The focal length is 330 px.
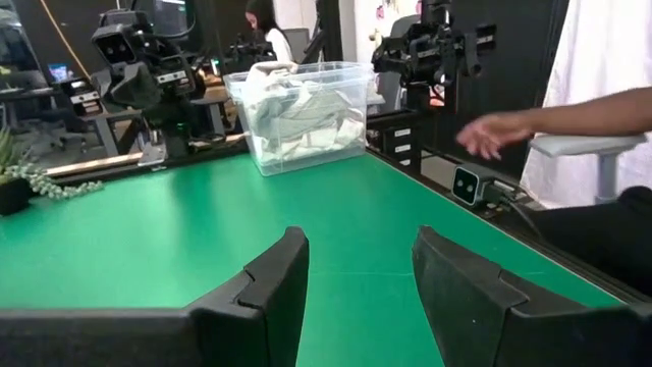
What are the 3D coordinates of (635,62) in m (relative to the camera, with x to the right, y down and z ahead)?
(0.971, -0.391, 1.038)

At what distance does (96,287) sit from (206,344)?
1.371 ft

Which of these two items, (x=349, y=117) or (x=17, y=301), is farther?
(x=349, y=117)

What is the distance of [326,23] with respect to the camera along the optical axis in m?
0.71

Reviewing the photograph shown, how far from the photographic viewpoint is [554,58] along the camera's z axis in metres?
1.25

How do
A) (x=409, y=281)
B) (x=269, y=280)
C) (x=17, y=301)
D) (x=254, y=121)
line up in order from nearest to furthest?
(x=269, y=280) → (x=409, y=281) → (x=17, y=301) → (x=254, y=121)

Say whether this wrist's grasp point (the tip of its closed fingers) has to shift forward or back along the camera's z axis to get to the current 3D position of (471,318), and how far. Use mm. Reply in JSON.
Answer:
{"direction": "back", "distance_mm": 40}

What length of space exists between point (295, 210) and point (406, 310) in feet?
0.77

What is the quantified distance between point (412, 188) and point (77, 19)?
126.29 inches

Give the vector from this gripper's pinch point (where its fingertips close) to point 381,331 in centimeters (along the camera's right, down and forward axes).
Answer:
(3.3, 9.9, 15.8)

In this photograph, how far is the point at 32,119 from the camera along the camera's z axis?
3871 mm

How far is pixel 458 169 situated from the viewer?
1.515 ft

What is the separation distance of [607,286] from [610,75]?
3.853ft

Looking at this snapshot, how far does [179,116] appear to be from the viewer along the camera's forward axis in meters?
0.67

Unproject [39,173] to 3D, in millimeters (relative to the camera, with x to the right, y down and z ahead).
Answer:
(-522, -22, 589)

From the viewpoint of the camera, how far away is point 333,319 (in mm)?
285

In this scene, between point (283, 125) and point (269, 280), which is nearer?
point (269, 280)

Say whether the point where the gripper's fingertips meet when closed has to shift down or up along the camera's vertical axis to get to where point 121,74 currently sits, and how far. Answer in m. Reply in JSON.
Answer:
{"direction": "up", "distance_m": 0.186}

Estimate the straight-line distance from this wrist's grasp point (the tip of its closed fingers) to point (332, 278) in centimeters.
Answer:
23.5

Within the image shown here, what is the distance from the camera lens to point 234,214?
1.583ft

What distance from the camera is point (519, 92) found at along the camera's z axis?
1.43 meters

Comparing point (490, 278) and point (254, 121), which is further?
point (254, 121)

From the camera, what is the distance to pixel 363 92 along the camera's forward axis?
61.0 cm

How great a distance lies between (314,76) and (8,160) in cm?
54.6

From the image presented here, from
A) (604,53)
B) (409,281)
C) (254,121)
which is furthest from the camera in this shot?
(604,53)

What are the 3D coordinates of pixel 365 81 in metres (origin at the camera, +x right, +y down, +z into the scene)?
(0.066, -0.191, 0.602)

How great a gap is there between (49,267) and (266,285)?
0.48 meters
